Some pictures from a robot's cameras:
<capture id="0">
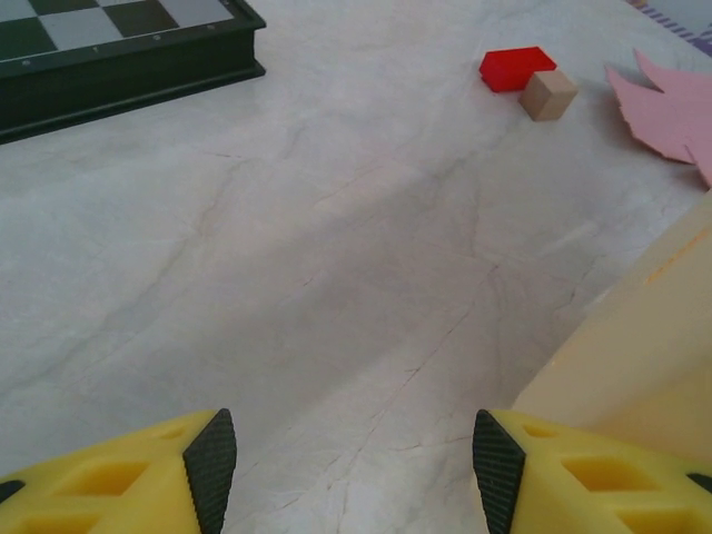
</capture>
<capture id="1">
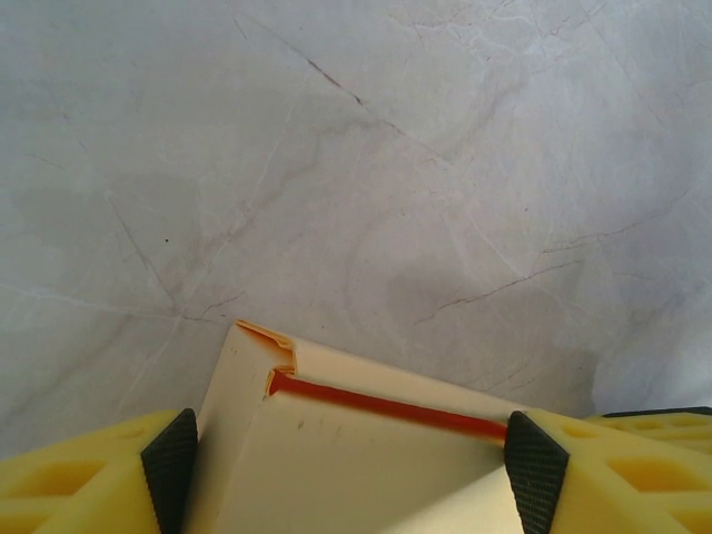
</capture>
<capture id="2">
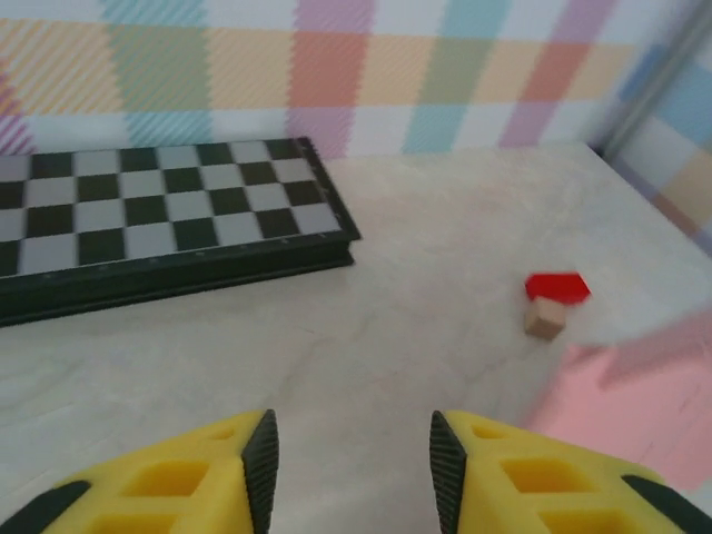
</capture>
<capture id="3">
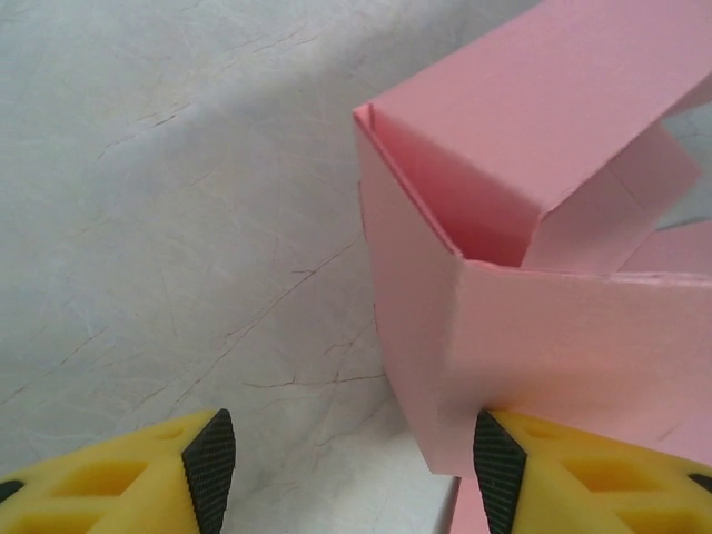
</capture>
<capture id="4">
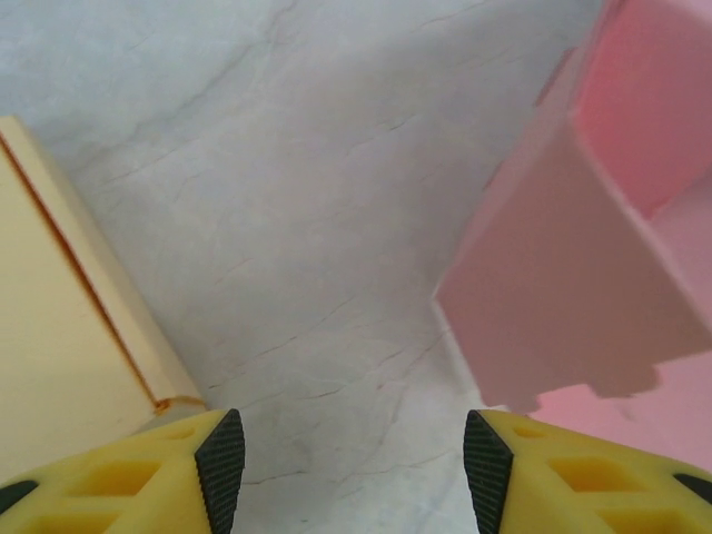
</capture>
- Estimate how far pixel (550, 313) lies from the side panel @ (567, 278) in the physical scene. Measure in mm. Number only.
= 13
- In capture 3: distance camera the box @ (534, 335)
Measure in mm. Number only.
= 73
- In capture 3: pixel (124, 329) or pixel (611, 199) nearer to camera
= pixel (124, 329)
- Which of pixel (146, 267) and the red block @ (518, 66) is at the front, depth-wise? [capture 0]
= pixel (146, 267)
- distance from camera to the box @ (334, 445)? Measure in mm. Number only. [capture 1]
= 77
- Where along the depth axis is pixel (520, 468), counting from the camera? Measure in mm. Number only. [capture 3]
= 71
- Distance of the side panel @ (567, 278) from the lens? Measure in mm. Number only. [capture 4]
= 91
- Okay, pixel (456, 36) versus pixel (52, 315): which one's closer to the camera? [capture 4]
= pixel (52, 315)
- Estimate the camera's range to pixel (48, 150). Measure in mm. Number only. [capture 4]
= 171
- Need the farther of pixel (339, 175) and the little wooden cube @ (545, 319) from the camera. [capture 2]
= pixel (339, 175)
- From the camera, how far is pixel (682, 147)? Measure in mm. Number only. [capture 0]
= 396
